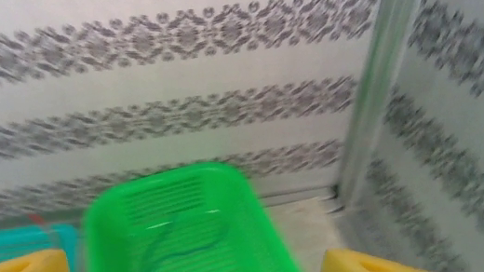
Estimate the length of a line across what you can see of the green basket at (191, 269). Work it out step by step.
Actual size ~ 27.9 cm
Edge pixels: (87, 255), (289, 255)
Apparent size = 289 - 87 = 202 px
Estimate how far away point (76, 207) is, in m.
0.666
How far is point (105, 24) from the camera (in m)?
0.466
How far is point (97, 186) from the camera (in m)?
0.641
